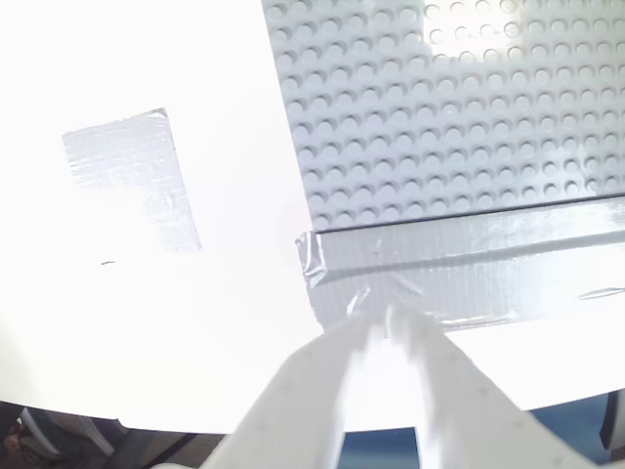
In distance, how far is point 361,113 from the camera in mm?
166

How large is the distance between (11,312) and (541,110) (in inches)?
10.62

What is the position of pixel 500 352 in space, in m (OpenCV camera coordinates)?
(0.069, 0.057, 0.198)

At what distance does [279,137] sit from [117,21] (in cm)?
7.4

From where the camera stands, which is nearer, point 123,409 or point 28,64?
point 28,64

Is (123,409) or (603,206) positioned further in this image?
(123,409)

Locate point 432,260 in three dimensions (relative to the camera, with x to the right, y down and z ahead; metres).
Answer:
(0.036, 0.017, 0.184)

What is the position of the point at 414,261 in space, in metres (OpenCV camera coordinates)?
(0.030, 0.017, 0.185)

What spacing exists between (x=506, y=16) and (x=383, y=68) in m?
0.044

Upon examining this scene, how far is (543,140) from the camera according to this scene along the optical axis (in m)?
0.159

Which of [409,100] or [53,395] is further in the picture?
[53,395]

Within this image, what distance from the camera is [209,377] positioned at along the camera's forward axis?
22.7cm

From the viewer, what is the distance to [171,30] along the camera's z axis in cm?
16.3

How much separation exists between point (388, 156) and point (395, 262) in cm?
3.9

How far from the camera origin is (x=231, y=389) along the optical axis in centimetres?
22.9

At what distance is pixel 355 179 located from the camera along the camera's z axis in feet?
0.574

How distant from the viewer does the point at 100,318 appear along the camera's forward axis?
0.223 m

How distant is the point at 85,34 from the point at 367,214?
12.4cm

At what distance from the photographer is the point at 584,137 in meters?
0.156

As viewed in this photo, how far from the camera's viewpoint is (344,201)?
0.179 meters
